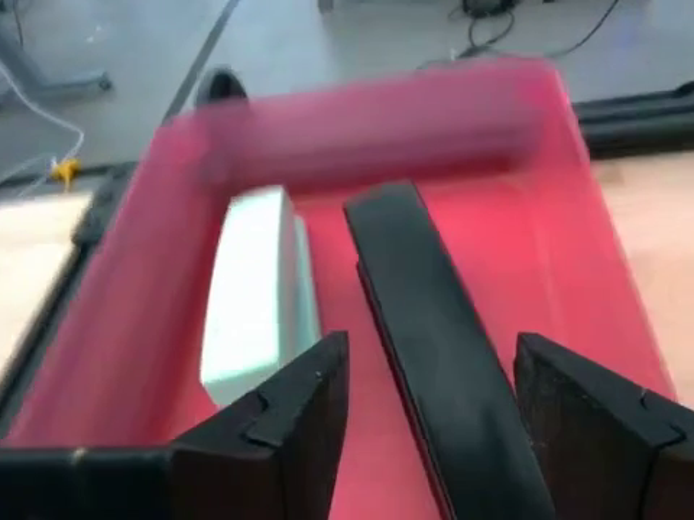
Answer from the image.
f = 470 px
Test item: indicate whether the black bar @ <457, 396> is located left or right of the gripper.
Right.
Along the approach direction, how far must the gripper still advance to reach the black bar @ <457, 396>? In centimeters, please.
1.9 cm.
